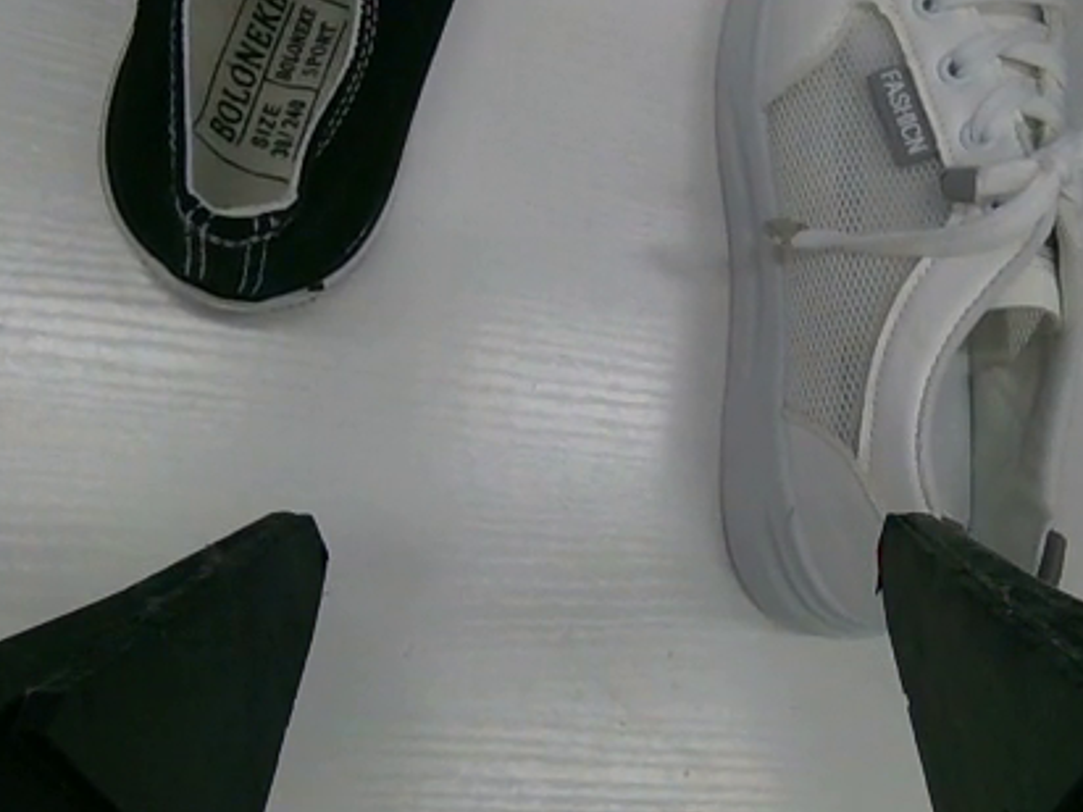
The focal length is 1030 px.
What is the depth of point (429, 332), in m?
0.27
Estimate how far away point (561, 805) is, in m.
0.28
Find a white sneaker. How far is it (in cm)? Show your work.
Location: (902, 166)
Edge pixels: (729, 218), (1079, 218)
Size in the image = 1079 - 729 = 350 px
True size ~ 9.3 cm
Distance = focal length * true size / size in the image = 1030 * 9.3 / 350 = 27.4 cm
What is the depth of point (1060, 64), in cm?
26.1
